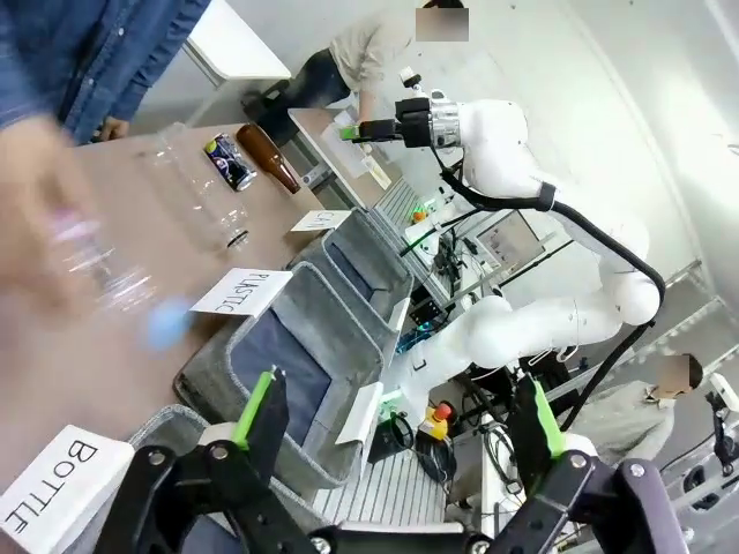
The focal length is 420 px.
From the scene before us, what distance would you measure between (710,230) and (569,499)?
3.339 metres

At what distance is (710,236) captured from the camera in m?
2.353

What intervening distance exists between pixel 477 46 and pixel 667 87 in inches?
56.08

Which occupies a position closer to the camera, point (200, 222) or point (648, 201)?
point (200, 222)

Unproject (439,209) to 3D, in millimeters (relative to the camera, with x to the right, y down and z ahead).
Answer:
(339, -357, 1991)

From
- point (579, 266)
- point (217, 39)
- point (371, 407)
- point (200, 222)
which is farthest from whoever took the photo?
point (579, 266)

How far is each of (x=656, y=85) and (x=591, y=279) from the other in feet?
5.403

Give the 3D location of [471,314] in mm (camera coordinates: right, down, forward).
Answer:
(229, 70, 918)

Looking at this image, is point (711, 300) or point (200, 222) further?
point (711, 300)

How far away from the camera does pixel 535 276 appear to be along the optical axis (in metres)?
3.275

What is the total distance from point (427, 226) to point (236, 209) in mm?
1304

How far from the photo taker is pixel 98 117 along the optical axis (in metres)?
0.550

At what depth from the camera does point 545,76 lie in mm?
2662

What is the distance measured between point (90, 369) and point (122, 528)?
0.393 m

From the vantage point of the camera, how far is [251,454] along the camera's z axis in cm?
10.2

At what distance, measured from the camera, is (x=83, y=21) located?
36.7 centimetres

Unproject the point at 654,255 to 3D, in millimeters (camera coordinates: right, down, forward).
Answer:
(2320, -224, 2862)

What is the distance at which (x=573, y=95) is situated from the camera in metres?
2.652

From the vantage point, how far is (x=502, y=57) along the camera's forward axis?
2697 millimetres

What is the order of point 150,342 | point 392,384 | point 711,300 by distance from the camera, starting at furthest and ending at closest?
1. point 711,300
2. point 392,384
3. point 150,342

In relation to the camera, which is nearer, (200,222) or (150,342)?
(150,342)

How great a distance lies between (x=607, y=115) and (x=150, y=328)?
128.39 inches

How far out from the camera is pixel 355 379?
0.700 metres
